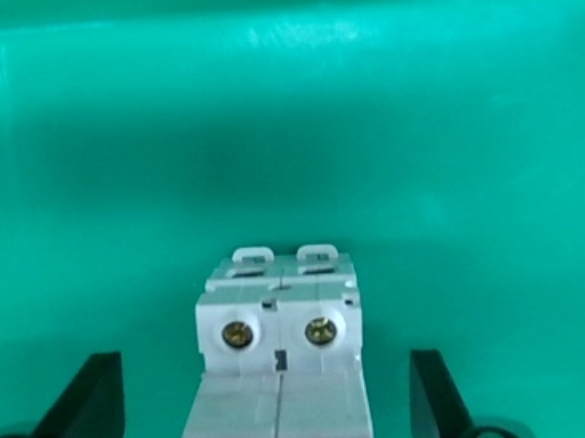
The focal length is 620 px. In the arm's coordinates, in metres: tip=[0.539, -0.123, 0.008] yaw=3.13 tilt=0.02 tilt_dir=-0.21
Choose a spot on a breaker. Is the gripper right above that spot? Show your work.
Breaker: pixel (275, 400)
Going straight down, the gripper lands at: (265, 373)
Gap right in the image ≈ 0.005 m
Gap up in the image ≈ 0.011 m (measured parallel to the ground, though from here the point appears below the landing spot)
Image right, in the arm's axes = (cos(yaw), sin(yaw)) = (cos(3.13), sin(3.13)) = (-1.000, 0.012)
Image up, in the arm's axes = (-sin(yaw), cos(yaw)) = (-0.012, -1.000)
Move = gap right * image right + gap up * image up = 0.005 * (-1.000, 0.012) + 0.011 * (-0.012, -1.000) = (-0.005, -0.011) m
Goal = tip + move = (0.539, -0.123) + (-0.005, -0.011) = (0.534, -0.134) m
Distance to move = sqrt((-0.005)^2 + (-0.011)^2) = 0.012 m
Lined up (within 0.02 m)? 0.012 < 0.02, so yes
